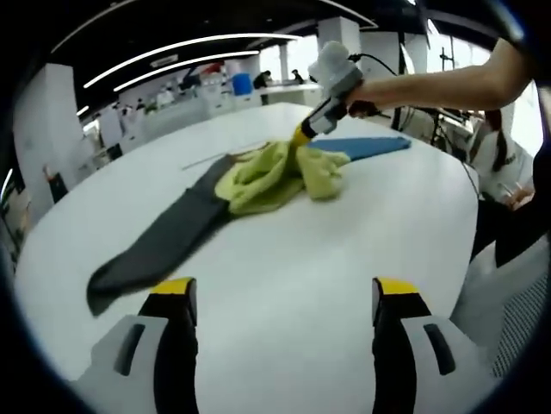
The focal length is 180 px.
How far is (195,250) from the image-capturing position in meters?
0.22

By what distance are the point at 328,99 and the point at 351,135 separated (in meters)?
0.30

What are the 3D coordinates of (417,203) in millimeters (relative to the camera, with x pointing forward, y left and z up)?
(263, -240, 2)

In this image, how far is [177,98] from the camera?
4249 millimetres

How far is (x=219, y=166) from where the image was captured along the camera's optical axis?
15.19 inches

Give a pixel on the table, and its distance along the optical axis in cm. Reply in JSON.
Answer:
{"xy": [284, 259], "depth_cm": 20.9}

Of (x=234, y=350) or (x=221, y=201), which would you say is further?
(x=221, y=201)

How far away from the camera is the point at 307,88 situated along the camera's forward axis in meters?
2.50

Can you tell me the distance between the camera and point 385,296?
0.08m

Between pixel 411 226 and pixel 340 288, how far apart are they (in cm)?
15.5

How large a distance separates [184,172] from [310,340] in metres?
0.44

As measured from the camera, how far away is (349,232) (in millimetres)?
232

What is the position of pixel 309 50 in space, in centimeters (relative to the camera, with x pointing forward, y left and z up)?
(377.7, -74.6, 432.4)

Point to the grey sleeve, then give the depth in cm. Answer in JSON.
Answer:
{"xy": [159, 246], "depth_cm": 22.3}

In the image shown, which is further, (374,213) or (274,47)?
(274,47)

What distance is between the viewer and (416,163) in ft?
1.20

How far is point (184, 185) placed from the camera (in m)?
0.35

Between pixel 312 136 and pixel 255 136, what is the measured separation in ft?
1.01

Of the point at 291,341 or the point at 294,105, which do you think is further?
the point at 294,105
